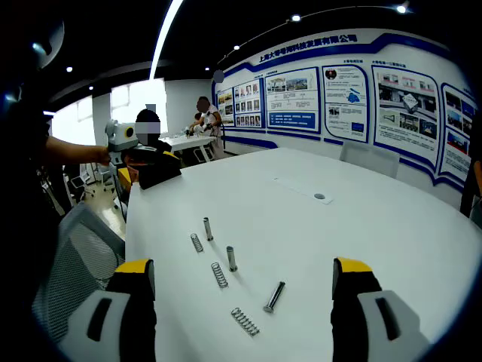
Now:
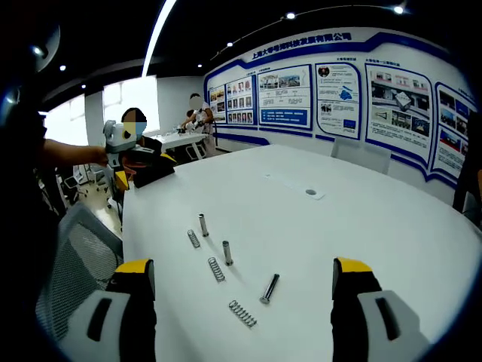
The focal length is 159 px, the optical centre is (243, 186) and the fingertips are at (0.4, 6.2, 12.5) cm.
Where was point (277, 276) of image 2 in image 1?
[283, 284]
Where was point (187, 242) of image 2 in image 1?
[190, 246]
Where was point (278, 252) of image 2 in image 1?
[283, 258]
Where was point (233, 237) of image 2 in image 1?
[237, 242]
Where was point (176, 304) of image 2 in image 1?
[178, 308]
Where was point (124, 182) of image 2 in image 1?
[128, 180]
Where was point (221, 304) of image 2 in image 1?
[223, 310]
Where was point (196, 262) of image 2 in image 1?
[199, 266]
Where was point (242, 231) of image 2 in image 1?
[248, 235]
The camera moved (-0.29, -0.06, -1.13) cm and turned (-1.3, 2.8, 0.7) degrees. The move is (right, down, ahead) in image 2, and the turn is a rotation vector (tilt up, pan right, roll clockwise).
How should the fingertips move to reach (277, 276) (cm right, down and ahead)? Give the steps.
Same point in image 1: (283, 284)
Lens distortion: too large to triangulate
Depth ~ 24.2 cm
Right of the camera ~ 5.9 cm
Down from the camera ~ 15.7 cm
From the fingertips = (right, down, depth) - fingertips = (5.9, 15.7, 24.2) - (0.4, 6.2, 12.5) = (5.5, 9.5, 11.7) cm
Between the fingers? no
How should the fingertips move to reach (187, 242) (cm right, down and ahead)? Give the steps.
Same point in image 1: (190, 246)
Lens distortion: small
With the camera's turn undone = (190, 246) rotated by (1.3, -2.8, -0.7) degrees = (182, 244)
Parallax in x = 182 - 187 = -5 px, too small to triangulate
Depth ~ 33.8 cm
Right of the camera ~ -13.2 cm
Down from the camera ~ 12.9 cm
From the fingertips = (right, down, depth) - fingertips = (-13.2, 12.9, 33.8) - (0.4, 6.2, 12.5) = (-13.6, 6.7, 21.3) cm
Between the fingers? no
